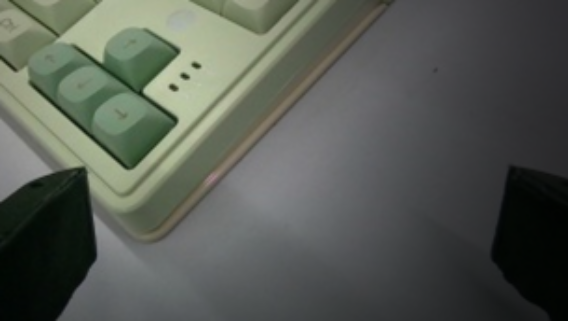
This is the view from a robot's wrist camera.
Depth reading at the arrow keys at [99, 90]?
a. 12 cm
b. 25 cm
a
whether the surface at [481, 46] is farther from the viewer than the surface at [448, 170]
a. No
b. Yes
b
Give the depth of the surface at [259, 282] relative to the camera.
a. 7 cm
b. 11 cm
b
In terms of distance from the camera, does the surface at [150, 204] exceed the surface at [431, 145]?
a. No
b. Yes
a
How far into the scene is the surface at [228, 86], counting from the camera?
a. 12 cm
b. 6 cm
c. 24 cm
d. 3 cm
a
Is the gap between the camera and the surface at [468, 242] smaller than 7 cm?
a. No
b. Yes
a
